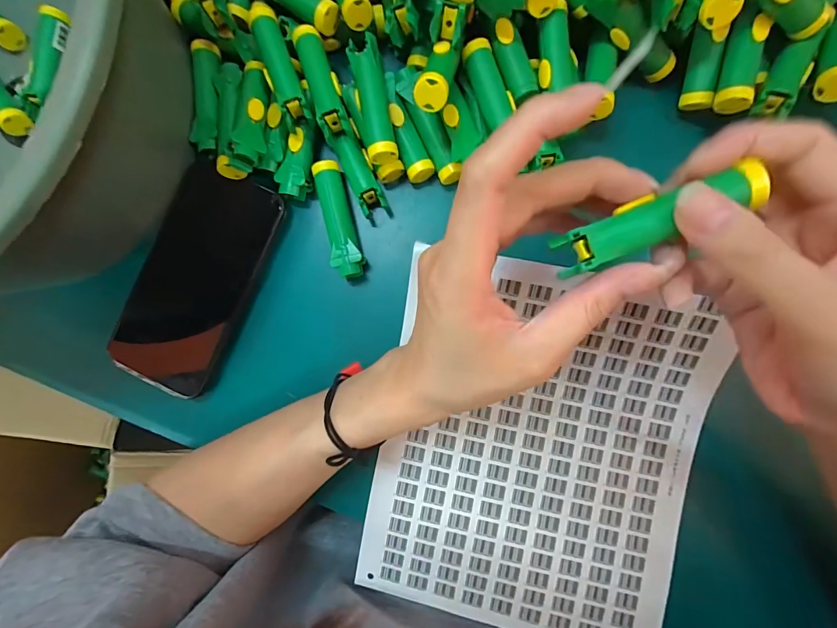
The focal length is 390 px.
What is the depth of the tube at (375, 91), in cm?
26.0
